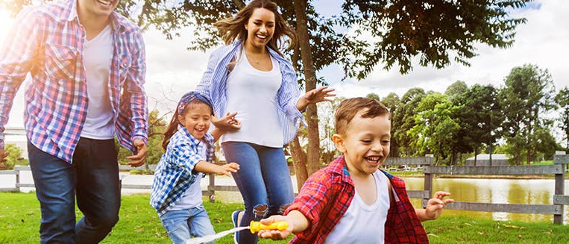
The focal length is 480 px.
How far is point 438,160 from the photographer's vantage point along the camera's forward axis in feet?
127

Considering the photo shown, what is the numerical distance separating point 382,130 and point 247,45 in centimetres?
157

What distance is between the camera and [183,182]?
10.1ft

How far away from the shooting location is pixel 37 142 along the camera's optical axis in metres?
2.40

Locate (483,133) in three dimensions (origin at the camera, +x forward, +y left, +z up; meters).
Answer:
(39.46, -16.73, -1.00)

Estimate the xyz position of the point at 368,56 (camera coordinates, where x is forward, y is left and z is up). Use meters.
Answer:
(9.43, -1.67, 1.29)

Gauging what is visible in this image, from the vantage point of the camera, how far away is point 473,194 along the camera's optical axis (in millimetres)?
15477

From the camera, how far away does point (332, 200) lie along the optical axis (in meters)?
2.00

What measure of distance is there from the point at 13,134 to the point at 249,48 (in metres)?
1.55

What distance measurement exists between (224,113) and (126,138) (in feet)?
2.40

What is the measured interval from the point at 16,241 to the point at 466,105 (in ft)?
129

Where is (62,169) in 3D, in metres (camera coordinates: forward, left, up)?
(2.44, 1.10, -0.24)

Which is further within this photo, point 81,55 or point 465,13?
point 465,13

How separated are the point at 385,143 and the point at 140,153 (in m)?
1.39

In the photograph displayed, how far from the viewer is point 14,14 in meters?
7.01

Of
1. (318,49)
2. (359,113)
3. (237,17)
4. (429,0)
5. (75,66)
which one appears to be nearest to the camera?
(359,113)

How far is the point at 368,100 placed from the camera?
2.12m

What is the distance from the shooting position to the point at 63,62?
7.93ft

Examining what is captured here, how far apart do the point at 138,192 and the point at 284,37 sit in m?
11.8

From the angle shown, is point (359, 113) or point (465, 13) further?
point (465, 13)

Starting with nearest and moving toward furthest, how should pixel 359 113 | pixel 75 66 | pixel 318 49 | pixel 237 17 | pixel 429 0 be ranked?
pixel 359 113
pixel 75 66
pixel 237 17
pixel 429 0
pixel 318 49

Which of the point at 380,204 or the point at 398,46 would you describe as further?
the point at 398,46

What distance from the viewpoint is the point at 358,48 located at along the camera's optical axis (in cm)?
948
